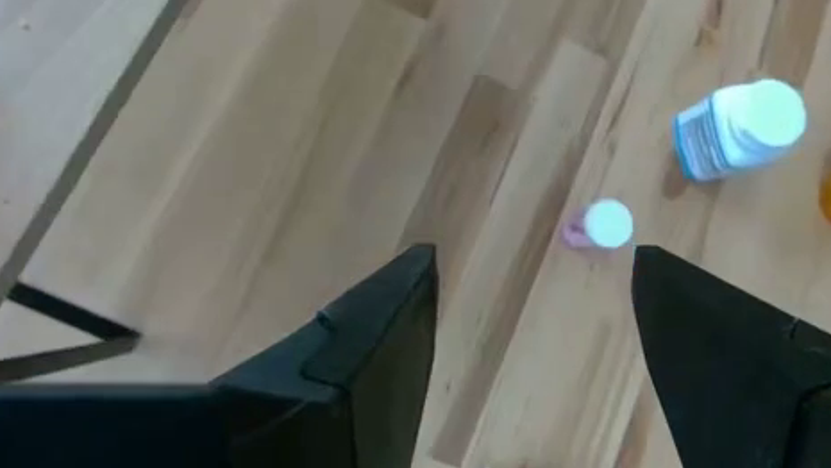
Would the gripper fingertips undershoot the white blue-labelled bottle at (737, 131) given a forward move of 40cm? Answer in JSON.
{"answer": false}
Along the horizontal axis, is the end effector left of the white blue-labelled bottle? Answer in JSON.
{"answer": true}
